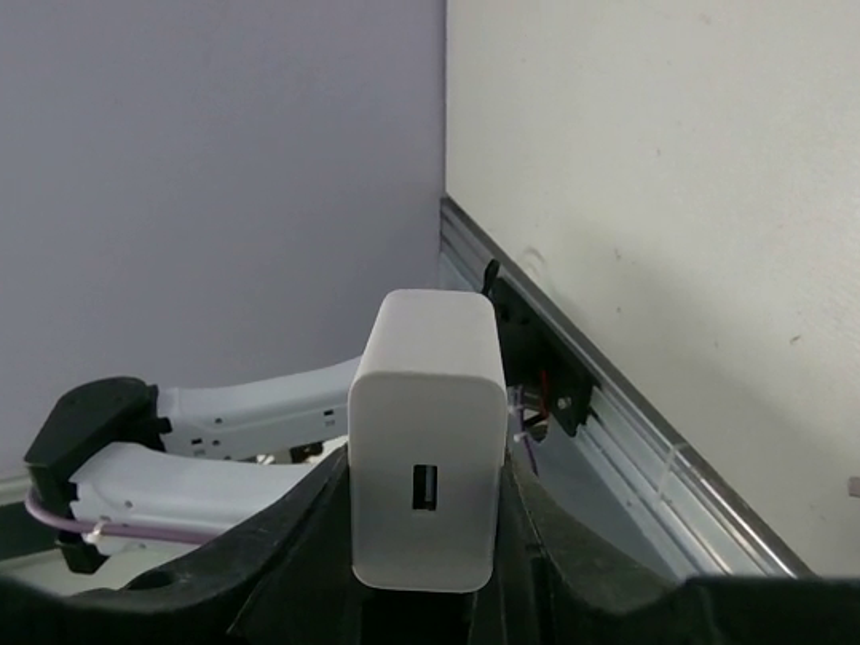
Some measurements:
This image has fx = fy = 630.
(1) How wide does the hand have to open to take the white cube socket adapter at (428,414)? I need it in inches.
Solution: 1.2 inches
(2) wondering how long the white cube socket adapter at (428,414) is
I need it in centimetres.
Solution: 7.1 centimetres
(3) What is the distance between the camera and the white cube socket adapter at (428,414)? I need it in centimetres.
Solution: 12.1 centimetres
